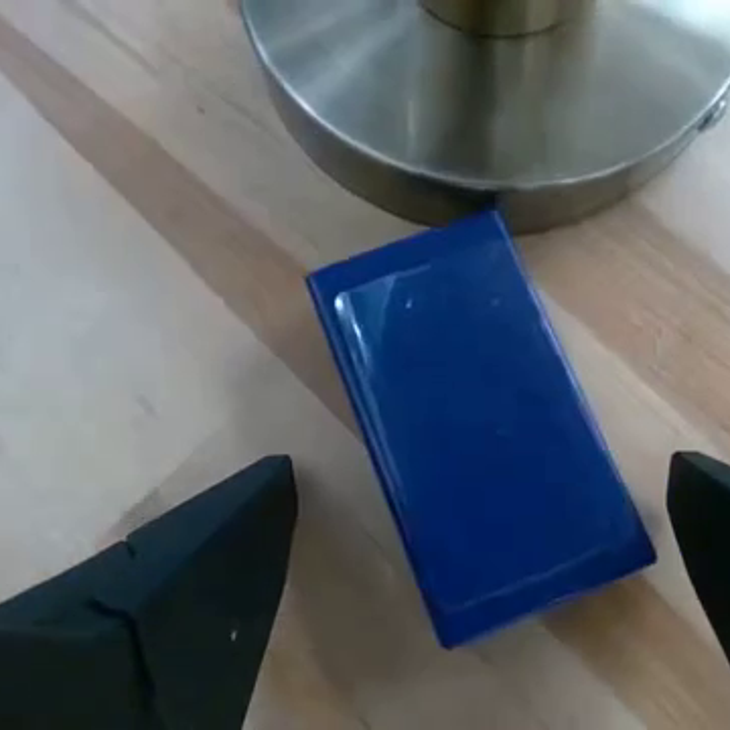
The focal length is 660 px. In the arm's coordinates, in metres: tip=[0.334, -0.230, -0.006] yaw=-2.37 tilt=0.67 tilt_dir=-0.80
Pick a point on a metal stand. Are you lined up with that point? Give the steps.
Metal stand: at (467, 104)
Where the gripper would land if lowered straight down: (498, 475)
Gap right in the picture ≈ -0.005 m
Gap up in the picture ≈ 0.061 m
Picture right, in the arm's axes = (cos(yaw), sin(yaw)) = (cos(-2.37), sin(-2.37)) = (-0.717, -0.697)
Picture up, in the arm's axes = (-sin(yaw), cos(yaw)) = (0.697, -0.717)
Move = gap right * picture right + gap up * picture up = -0.005 * (-0.717, -0.697) + 0.061 * (0.697, -0.717) = (0.046, -0.040) m
New position = tip + move = (0.334, -0.230) + (0.046, -0.040) = (0.380, -0.270) m
Distance to move = sqrt(0.046^2 + (-0.040)^2) = 0.061 m
Lined up (within 0.02 m)? 0.061 >= 0.02, so no
